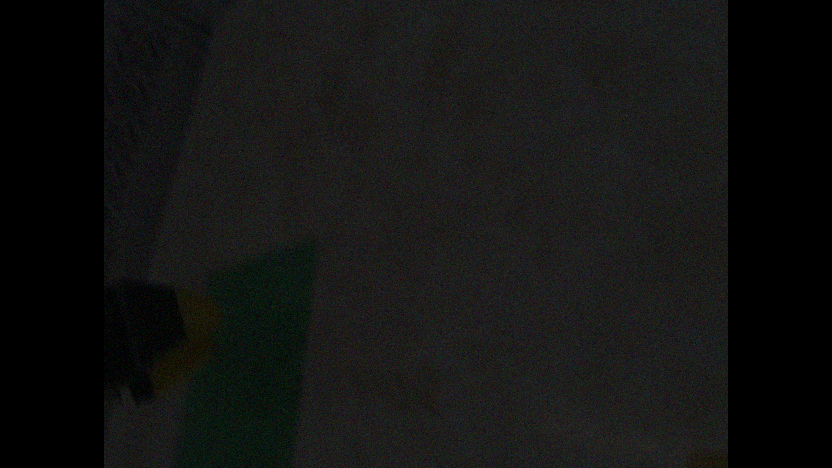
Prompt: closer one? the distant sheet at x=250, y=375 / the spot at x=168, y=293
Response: The spot at x=168, y=293.

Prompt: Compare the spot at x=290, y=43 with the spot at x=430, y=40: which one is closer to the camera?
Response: The spot at x=430, y=40.

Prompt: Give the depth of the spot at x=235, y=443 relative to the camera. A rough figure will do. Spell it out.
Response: Eighteen inches.

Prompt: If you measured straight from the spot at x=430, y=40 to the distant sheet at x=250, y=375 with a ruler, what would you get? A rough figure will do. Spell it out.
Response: Eleven inches.

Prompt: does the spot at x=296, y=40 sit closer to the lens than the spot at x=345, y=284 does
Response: No.

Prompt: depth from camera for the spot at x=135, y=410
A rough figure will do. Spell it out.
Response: Twenty-five inches.

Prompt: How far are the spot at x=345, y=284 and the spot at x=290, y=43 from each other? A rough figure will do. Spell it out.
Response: Twelve inches.

